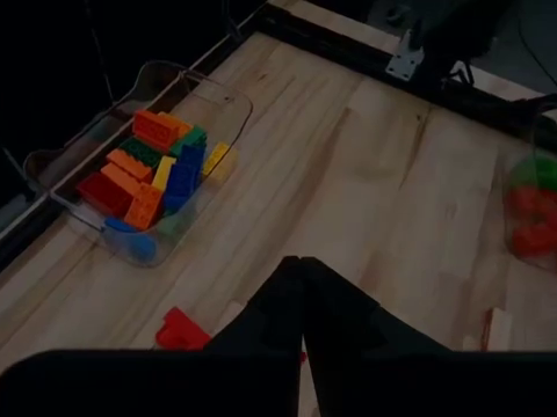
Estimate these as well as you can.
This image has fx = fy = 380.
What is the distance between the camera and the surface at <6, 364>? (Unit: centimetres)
37.8 cm
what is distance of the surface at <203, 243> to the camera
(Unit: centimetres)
49.6 cm
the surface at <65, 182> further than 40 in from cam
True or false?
False
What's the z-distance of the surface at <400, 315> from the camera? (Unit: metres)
0.480 m
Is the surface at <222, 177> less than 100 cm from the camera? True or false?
True
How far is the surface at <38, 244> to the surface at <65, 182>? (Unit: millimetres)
86 mm
